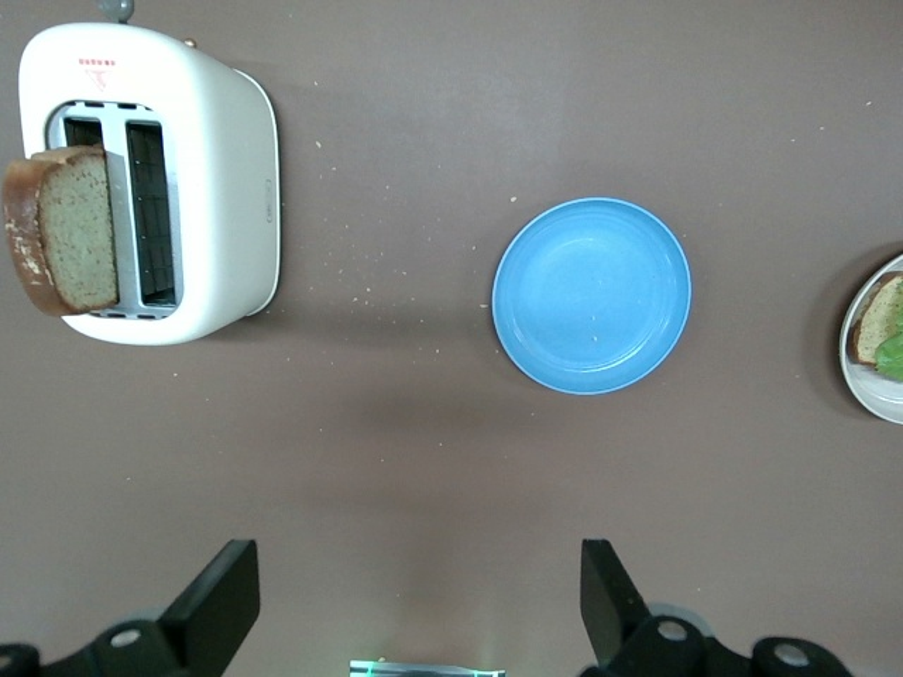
Query: If the gripper swept sideways toward the slice located at [58, 217], which of its sides, left or right, would the gripper reach last, as seen from the camera?
Options: left | right
Result: left
Query: Scanning the image from left to right, would you reach the slice located at [58, 217] after or before the gripper?
Options: after | before
Result: before
